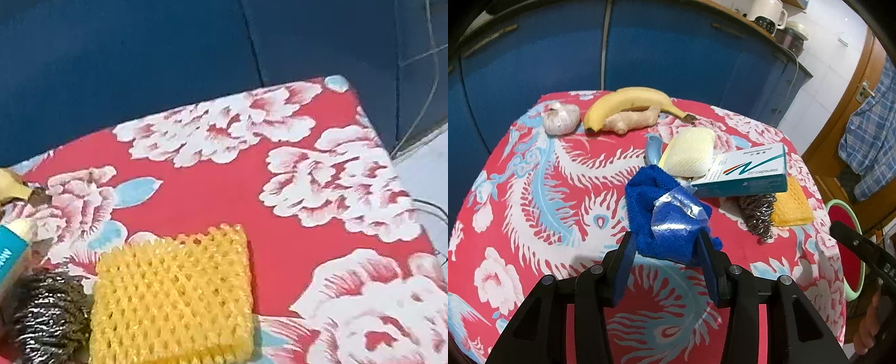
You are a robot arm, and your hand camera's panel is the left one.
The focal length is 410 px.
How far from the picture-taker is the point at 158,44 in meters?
0.595

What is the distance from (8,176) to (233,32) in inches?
17.75

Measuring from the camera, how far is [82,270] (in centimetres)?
24.2

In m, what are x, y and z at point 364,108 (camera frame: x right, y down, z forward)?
(0.324, -0.183, 0.900)

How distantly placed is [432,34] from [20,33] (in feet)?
3.049

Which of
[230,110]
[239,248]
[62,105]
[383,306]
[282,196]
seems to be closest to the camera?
[383,306]

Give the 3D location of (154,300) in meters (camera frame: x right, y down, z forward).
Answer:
(-0.034, 0.057, 0.191)

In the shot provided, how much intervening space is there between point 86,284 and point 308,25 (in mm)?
652

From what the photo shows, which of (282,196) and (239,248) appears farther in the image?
(282,196)

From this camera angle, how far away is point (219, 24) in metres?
0.631

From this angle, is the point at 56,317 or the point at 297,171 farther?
the point at 297,171

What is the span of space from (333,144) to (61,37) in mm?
421

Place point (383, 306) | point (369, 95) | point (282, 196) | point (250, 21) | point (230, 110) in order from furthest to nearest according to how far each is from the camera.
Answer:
point (369, 95) > point (250, 21) > point (230, 110) > point (282, 196) > point (383, 306)

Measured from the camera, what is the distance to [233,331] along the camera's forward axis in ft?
0.544

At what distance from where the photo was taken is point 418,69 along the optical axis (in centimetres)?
94.1

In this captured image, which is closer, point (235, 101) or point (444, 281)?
point (444, 281)

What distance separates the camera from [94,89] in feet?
1.887

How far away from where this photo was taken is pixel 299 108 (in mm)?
323

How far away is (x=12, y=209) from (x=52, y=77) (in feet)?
0.900

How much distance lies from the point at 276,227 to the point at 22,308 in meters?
0.144

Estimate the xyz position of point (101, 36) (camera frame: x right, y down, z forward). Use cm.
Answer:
(-16.9, -21.8, 54.3)

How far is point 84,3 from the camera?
19.98 inches

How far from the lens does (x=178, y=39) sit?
23.97 inches
